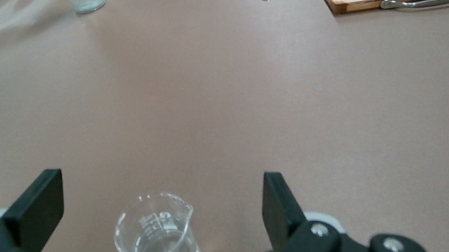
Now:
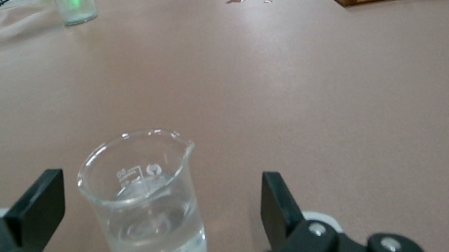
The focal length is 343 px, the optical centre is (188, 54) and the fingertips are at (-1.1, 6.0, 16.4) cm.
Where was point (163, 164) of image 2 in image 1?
[172, 213]
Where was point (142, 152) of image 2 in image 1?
[156, 208]
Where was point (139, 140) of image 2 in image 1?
[153, 199]
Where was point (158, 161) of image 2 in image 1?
[168, 211]
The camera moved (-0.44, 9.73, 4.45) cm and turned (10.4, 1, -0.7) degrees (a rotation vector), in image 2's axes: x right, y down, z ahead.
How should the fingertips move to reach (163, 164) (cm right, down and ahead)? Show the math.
Match in image 1: (172, 213)
Lens distortion: small
Without the rotation = (172, 213) rotated by (-10.4, -1, 0.7) degrees = (161, 297)
Parallax in y = 297 - 164 = 133 px
Pixels from centre = 297 - 54 = 243 px
Depth = (focal length * move down - pixels from centre * move ahead) / parallax = (343 * 9.73 - 243 * 4.45) / 133 = (3337.39 - 1081.35) / 133 = 2256.04 / 133 = 17.0 cm
Right of the camera = (x - centre x) * depth / focal length = (163 - 188) * 17.0 / 343 = -1.2 cm
Down from the camera = (y - centre y) * depth / focal length = (164 - 54) * 17.0 / 343 = 5.5 cm
Offset = (right, down, depth) - fingertips = (-1.2, 5.5, 17.0) - (-1.1, 6.0, 16.4) = (-0.1, -0.5, 0.6) cm
If I closed now, would that point be between the fingertips? maybe
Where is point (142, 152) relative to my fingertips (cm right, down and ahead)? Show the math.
Match in image 1: (156, 208)
Lens distortion: small
Without the rotation = (156, 208) rotated by (-10.4, -1, 0.7) degrees = (144, 290)
Parallax in y = 290 - 152 = 138 px
Pixels from centre = 290 - 54 = 236 px
Depth = (focal length * move down - pixels from centre * move ahead) / parallax = (343 * 9.73 - 236 * 4.45) / 138 = (3337.39 - 1050.2) / 138 = 2287.19 / 138 = 16.6 cm
Right of the camera = (x - centre x) * depth / focal length = (142 - 188) * 16.6 / 343 = -2.2 cm
Down from the camera = (y - centre y) * depth / focal length = (152 - 54) * 16.6 / 343 = 4.7 cm
Offset = (right, down, depth) - fingertips = (-2.2, 4.7, 16.6) - (-1.1, 6.0, 16.4) = (-1.1, -1.3, 0.2) cm
If I closed now, would that point be between the fingertips? maybe
